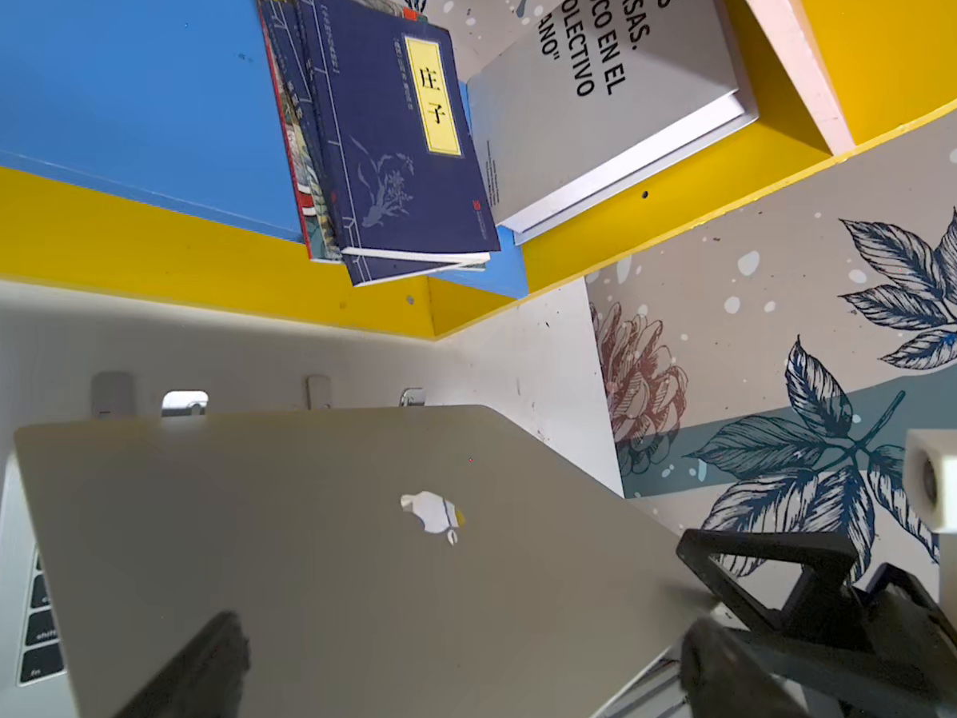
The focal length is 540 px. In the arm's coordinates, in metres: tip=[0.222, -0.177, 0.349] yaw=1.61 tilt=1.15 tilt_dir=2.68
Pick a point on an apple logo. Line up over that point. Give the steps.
Apple logo: at (428, 506)
Where the gripper would land: (118, 629)
Error right in the picture ≈ 0.111 m
Error up in the picture ≈ 0.051 m
Picture right, in the arm's axes = (cos(yaw), sin(yaw)) = (cos(1.61), sin(1.61)) = (-0.039, 0.999)
Picture up, in the arm's axes = (-sin(yaw), cos(yaw)) = (-0.999, -0.039)
Move = error right × picture right + error up × picture up = 0.111 × (-0.039, 0.999) + 0.051 × (-0.999, -0.039) = (-0.055, 0.109) m
Goal = tip + move = (0.222, -0.177) + (-0.055, 0.109) = (0.167, -0.068) m
Distance to move = √((-0.055)² + 0.109²) = 0.122 m
Lined up already (within 0.02 m)? 0.122 ≥ 0.02, so no
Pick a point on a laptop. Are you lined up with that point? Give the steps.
Laptop: at (450, 589)
Where the gripper would land: (118, 629)
Error right in the picture ≈ 0.091 m
Error up in the picture ≈ 0.013 m
Picture right, in the arm's axes = (cos(yaw), sin(yaw)) = (cos(1.61), sin(1.61)) = (-0.039, 0.999)
Picture up, in the arm's axes = (-sin(yaw), cos(yaw)) = (-0.999, -0.039)
Move = error right × picture right + error up × picture up = 0.091 × (-0.039, 0.999) + 0.013 × (-0.999, -0.039) = (-0.017, 0.090) m
Goal = tip + move = (0.222, -0.177) + (-0.017, 0.090) = (0.205, -0.087) m
Distance to move = √((-0.017)² + 0.090²) = 0.092 m
Lined up (within 0.02 m)? 0.092 ≥ 0.02, so no
